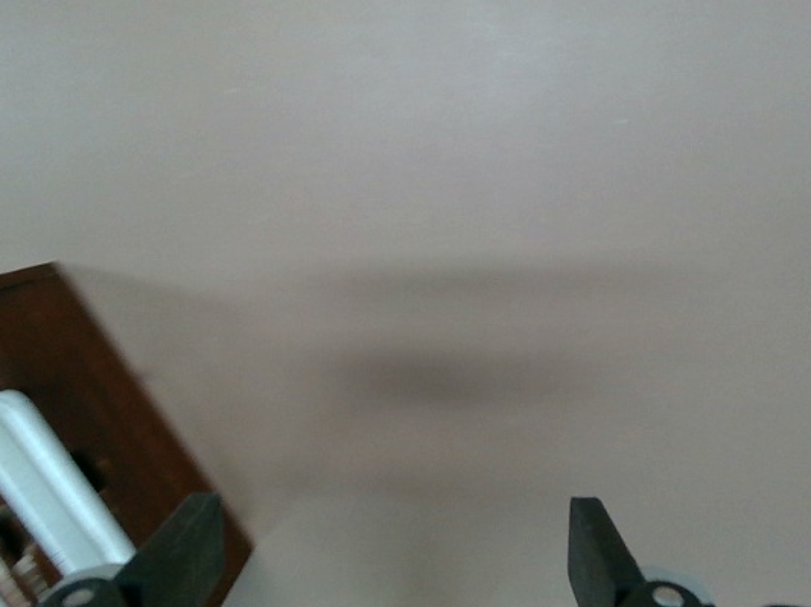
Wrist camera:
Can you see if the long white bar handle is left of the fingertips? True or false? True
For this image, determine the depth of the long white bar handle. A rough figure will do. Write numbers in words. Forty-two centimetres
